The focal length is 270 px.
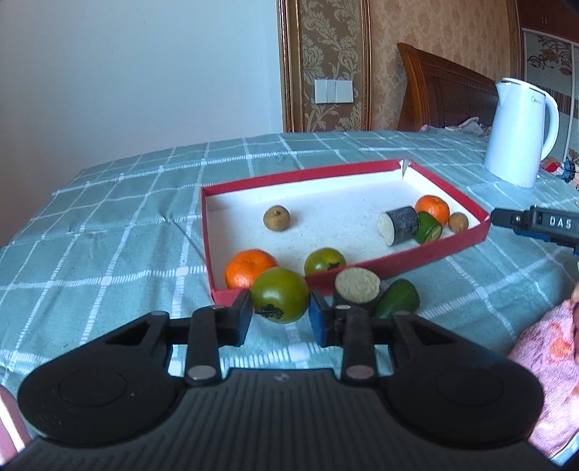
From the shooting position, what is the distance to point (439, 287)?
215mm

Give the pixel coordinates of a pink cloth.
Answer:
(546,362)

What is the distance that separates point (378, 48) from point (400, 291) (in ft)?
3.883

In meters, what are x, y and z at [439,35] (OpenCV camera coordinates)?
(0.910, -1.112, 1.042)

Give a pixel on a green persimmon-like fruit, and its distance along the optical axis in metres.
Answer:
[281, 289], 0.134 metres

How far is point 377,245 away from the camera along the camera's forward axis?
10.74 inches

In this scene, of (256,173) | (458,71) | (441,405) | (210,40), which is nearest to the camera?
(441,405)

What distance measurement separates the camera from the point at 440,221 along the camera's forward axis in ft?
0.908

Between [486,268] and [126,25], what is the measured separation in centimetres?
102.5

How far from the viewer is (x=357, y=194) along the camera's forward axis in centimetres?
36.7

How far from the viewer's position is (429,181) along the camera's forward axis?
359 millimetres

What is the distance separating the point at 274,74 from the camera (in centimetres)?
79.8

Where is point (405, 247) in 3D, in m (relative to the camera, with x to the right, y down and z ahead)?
(0.133, 0.019, 0.267)

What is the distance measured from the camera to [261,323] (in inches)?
7.86

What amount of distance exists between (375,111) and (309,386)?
125.1 cm

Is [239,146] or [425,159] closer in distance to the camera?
[425,159]

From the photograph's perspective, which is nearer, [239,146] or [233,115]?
[239,146]

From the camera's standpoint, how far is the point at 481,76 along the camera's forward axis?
1.256 m

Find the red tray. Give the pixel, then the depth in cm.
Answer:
(398, 260), 21.4 cm

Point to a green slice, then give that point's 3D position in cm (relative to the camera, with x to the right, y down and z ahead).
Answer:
(428, 228), at (15.3, -0.1, 25.0)

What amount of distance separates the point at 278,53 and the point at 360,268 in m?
0.826
